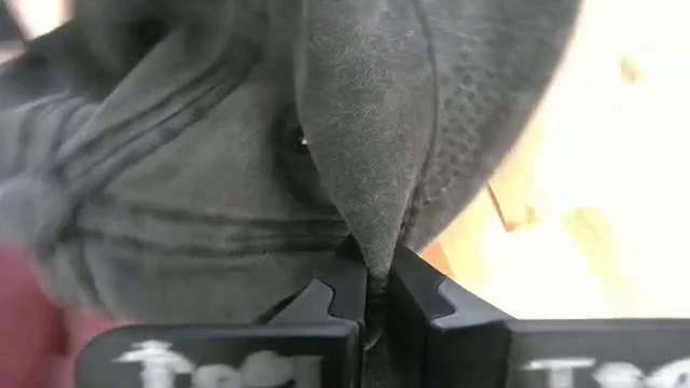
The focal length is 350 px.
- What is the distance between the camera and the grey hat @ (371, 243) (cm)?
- 9.7 cm
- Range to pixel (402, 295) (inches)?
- 2.9 in
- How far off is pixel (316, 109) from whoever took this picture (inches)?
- 4.0 in
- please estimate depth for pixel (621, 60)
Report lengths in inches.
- 6.7 in
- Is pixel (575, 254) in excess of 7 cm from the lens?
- yes
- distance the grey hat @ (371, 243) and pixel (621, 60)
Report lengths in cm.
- 16.9 cm
